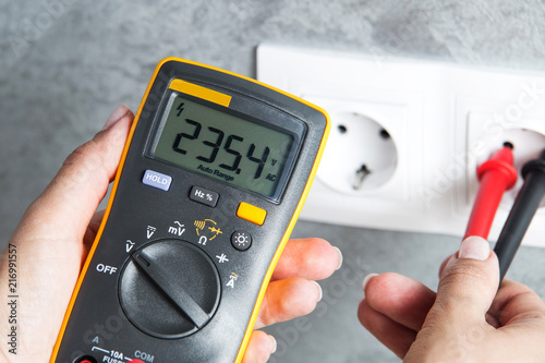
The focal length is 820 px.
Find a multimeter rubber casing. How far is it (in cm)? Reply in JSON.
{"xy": [193, 219], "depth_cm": 30.6}
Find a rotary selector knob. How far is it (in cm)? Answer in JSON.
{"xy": [169, 289], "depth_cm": 29.7}
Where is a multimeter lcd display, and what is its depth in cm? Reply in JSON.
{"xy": [222, 146], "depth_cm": 31.1}
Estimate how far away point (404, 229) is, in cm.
35.9
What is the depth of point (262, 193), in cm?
31.0
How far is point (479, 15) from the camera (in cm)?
31.2
